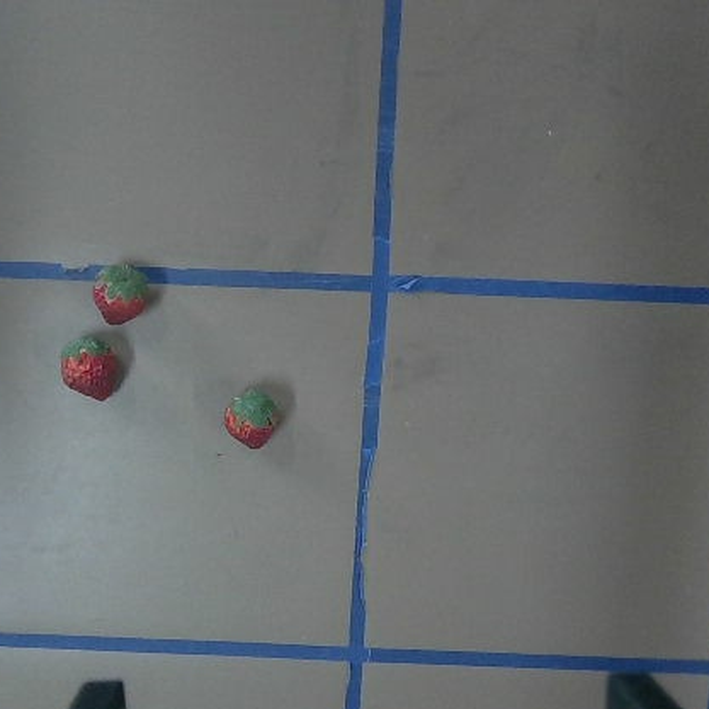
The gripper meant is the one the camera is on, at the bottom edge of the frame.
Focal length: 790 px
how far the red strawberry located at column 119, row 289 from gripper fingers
roughly 331 millimeters
